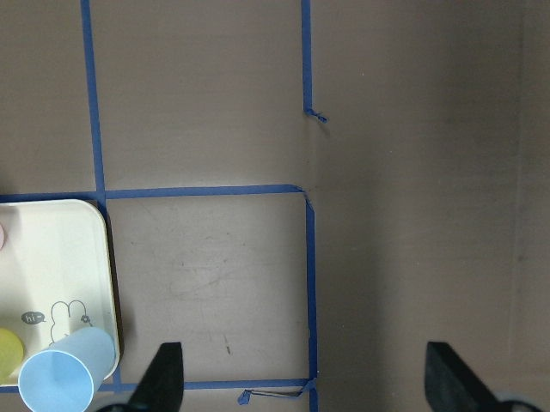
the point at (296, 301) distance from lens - 48 centimeters.
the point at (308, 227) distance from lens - 46 centimeters.
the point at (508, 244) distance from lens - 47 centimeters.
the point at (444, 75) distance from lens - 44 centimeters.
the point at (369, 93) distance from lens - 44 centimeters.
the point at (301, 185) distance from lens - 46 centimeters.
